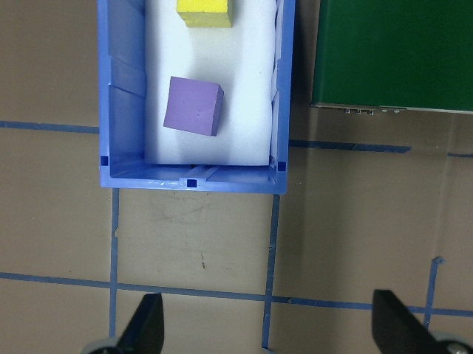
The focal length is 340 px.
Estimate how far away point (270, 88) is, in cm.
44.9
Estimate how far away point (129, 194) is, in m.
0.511
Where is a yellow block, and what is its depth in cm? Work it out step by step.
Pixel: (205, 12)
Edges: (178, 14), (230, 14)
Apparent size = 230 - 178 = 52 px
Physical size: about 6.0 cm
Distance = focal length * physical size / apparent size = 340 * 6.0 / 52 = 39.2 cm
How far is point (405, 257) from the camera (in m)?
0.497
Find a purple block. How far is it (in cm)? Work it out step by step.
Pixel: (194, 107)
Edges: (190, 132), (198, 80)
Apparent size = sqrt((198 - 190)^2 + (132 - 80)^2) = 53 px
Physical size: about 6.0 cm
Distance = focal length * physical size / apparent size = 340 * 6.0 / 53 = 38.5 cm
